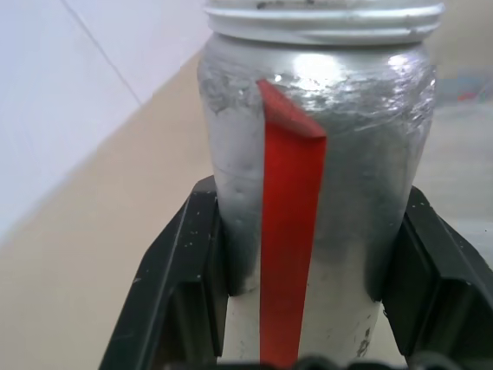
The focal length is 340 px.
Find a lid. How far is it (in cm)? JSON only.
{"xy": [291, 8], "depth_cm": 5.4}
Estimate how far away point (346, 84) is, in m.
0.06
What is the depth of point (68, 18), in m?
0.60
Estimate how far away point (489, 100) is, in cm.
30.7
